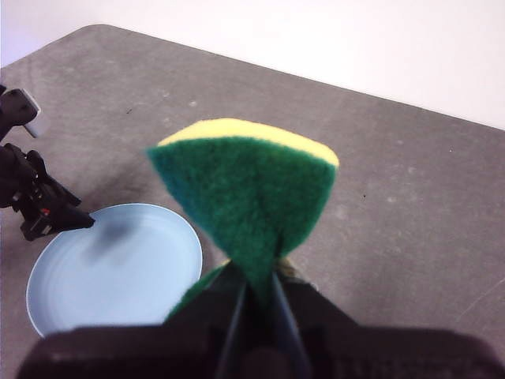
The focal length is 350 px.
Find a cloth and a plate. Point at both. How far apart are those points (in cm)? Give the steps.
Cloth: pixel (248, 193), depth ≈ 10.6 cm
Plate: pixel (119, 269), depth ≈ 45.0 cm
Gap across the image ≈ 20.0 cm
Depth gap = 45.0 - 10.6 = 34.4 cm
Straight-line distance = √(gap across the image² + depth gap²) = √(20.0² + 34.4²) = 39.8 cm
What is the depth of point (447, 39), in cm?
62.7
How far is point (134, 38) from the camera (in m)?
0.89
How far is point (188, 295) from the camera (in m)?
0.12
